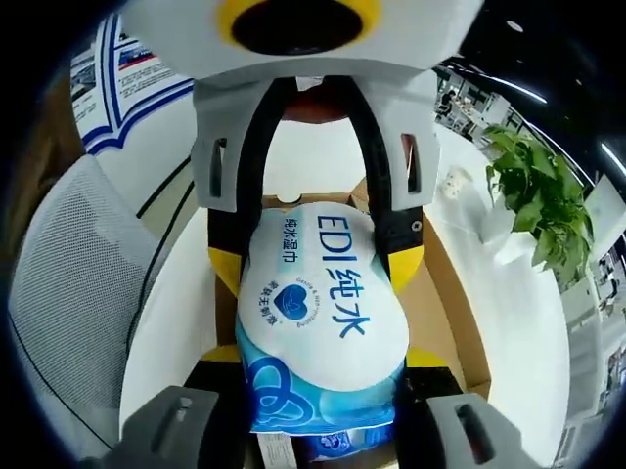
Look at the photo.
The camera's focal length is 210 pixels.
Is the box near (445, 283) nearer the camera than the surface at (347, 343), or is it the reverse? surface at (347, 343)
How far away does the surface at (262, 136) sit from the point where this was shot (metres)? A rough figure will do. 0.08
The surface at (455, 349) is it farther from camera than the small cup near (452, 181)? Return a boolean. False
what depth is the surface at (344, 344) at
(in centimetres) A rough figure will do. 7
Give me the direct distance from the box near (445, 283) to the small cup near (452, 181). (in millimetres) 319
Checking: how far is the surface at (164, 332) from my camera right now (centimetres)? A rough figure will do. 19
